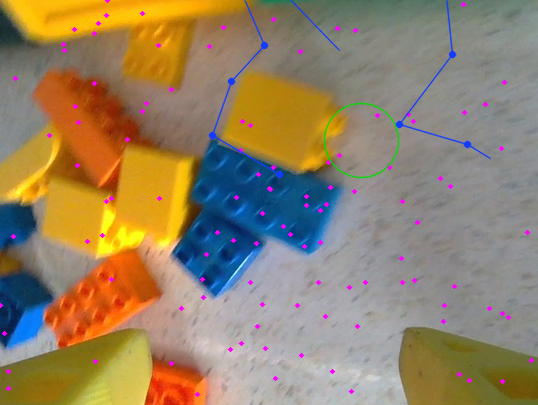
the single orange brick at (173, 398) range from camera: 20.3cm
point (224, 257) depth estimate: 18.0cm
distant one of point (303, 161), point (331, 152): point (331, 152)
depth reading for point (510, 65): 15.6cm
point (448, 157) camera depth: 16.6cm
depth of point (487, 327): 16.4cm
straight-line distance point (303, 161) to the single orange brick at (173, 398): 14.4cm
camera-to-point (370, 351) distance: 18.1cm
